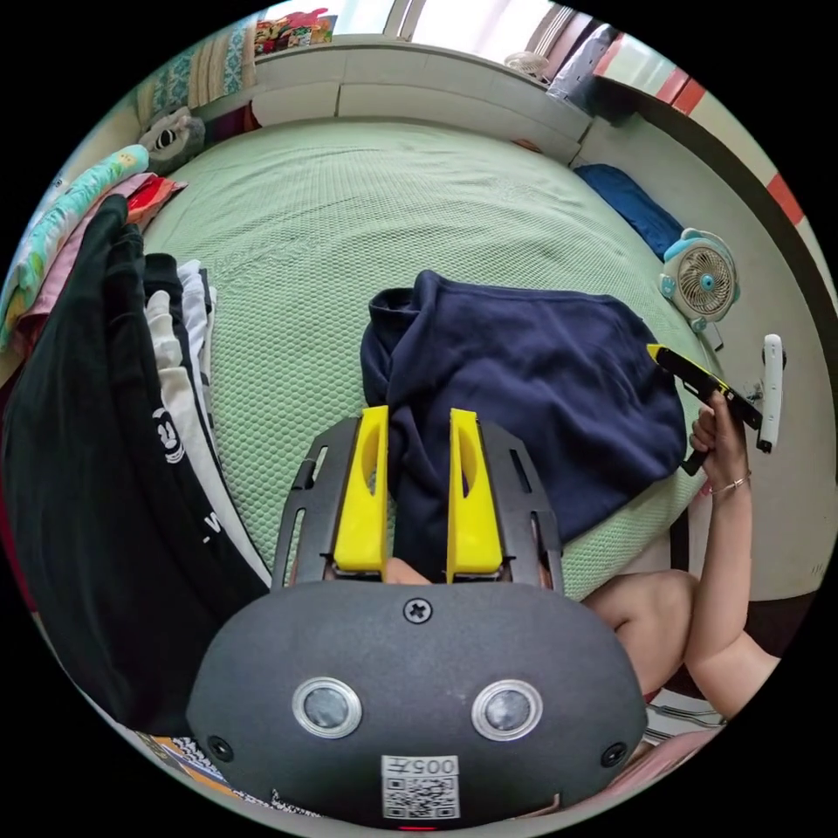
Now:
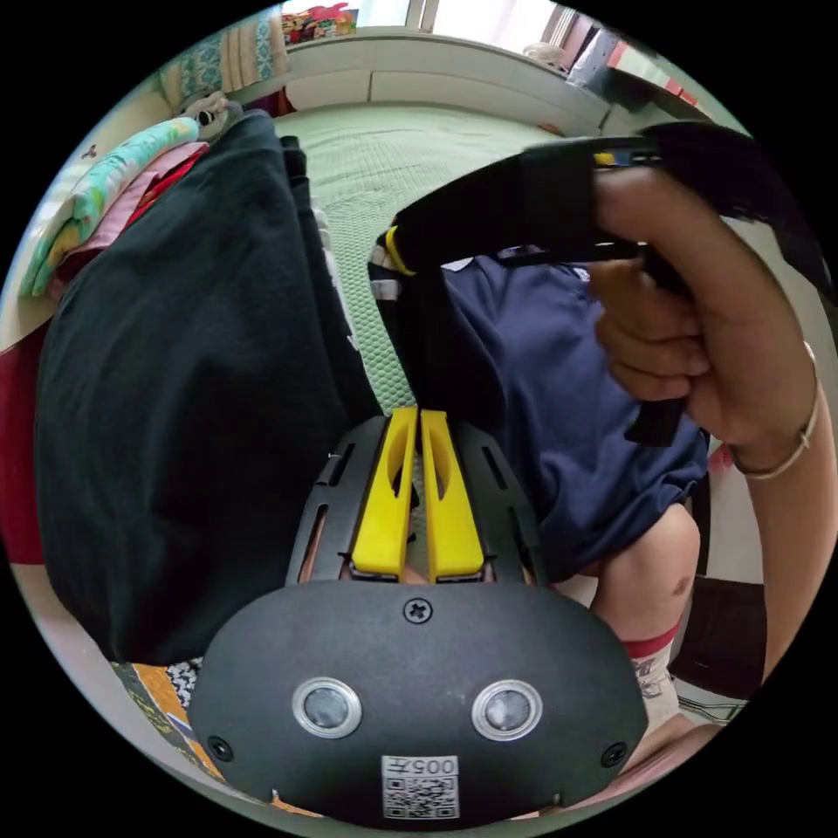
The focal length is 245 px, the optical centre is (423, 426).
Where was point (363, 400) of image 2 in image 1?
[235, 590]
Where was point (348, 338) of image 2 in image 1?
[208, 525]
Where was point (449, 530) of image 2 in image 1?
moved
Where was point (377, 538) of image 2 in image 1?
moved
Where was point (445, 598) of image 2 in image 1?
on the gripper
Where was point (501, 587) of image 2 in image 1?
on the gripper
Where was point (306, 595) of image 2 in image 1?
on the gripper
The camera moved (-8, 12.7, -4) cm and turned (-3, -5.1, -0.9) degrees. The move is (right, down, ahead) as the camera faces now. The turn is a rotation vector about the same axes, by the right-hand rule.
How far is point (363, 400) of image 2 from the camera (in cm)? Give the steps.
In image 1: (235, 590)
Lens distortion: too large to triangulate
Depth by eye ≈ 17.6 cm
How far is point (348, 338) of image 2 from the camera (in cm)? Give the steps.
In image 1: (208, 525)
Lens distortion: too large to triangulate
Depth by eye ≈ 17.7 cm
